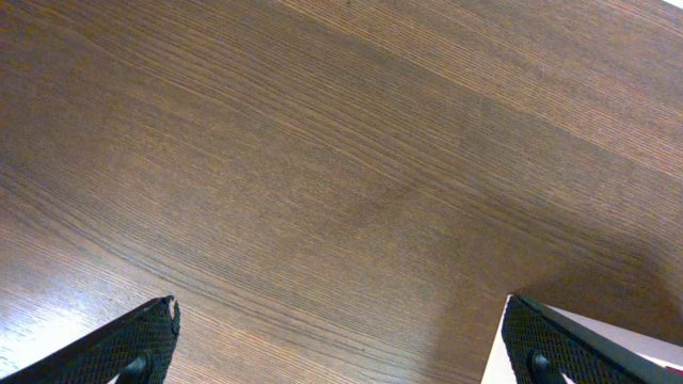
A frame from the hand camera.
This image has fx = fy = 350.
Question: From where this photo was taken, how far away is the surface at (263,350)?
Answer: 0.307 m.

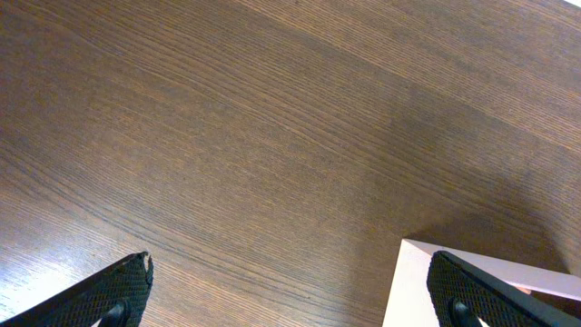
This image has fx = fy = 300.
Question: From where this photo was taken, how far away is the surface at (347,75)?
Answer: 0.313 m.

